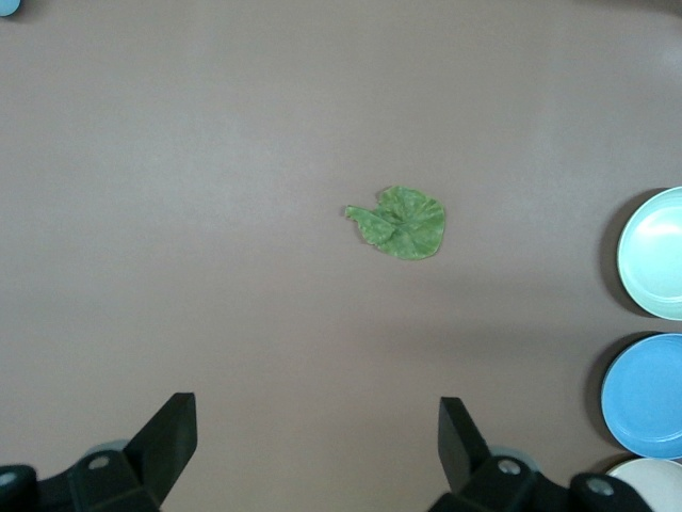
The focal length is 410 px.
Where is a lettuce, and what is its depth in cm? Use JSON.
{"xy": [404, 222], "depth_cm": 61.1}
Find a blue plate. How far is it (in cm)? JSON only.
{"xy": [645, 395], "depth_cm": 63.5}
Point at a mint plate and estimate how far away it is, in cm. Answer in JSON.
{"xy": [656, 253], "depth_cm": 61.0}
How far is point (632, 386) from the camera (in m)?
0.633
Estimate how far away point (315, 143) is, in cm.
60.5
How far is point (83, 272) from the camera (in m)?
0.624
